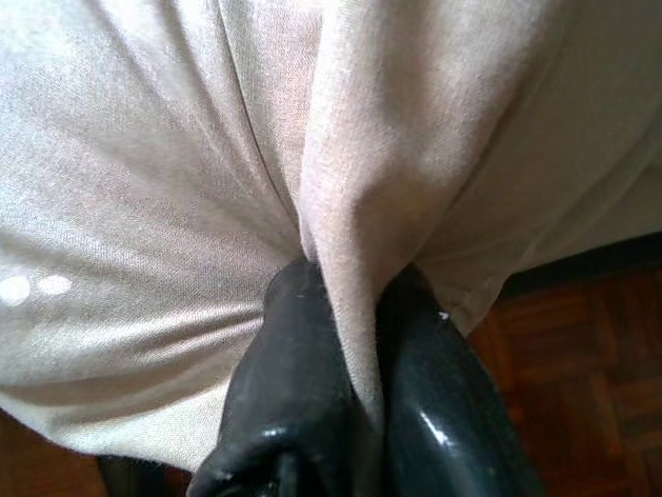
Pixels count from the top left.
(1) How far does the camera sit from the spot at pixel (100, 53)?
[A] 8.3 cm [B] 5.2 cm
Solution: A
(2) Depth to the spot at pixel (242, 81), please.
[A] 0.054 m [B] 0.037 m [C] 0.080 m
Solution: C
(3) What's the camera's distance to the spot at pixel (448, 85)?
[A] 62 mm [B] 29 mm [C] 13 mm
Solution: A
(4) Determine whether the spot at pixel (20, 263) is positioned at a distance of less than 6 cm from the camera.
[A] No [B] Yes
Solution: A
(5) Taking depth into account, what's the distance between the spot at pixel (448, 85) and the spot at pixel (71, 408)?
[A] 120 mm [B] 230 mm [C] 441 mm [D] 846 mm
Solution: A
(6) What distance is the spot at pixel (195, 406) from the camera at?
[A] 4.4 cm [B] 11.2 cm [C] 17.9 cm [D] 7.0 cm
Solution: B
